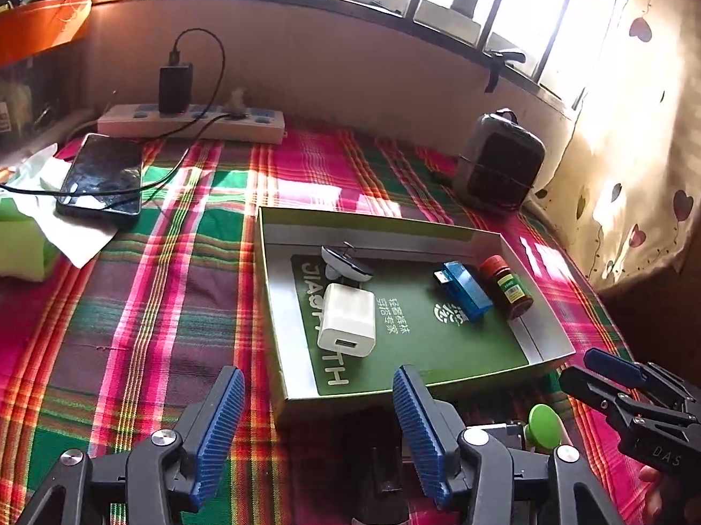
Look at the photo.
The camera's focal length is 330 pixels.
Is the x-value of the white power strip larger than that of the white USB charger block near (348, 328) in the image? -> No
With a horizontal ruler's zero at the left edge of the photo, which has the larger reading, the white USB charger block near (348, 328) or the white power strip? -> The white USB charger block
Trimming the image upward from its lower edge, which of the white power strip or the white USB charger block near (348, 328) is the first to be trimmed off? -> The white USB charger block
